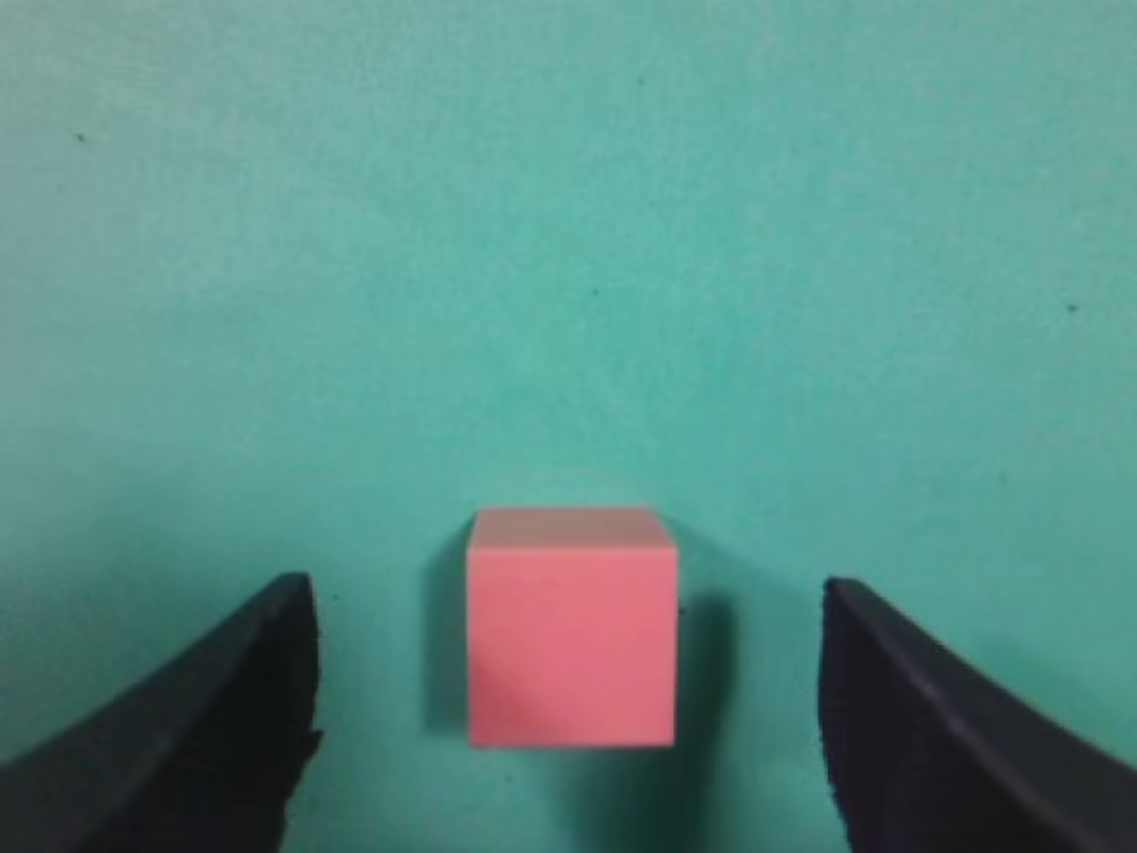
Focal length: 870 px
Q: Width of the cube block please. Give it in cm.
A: 3.4 centimeters
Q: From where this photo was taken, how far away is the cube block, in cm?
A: 14.1 centimeters
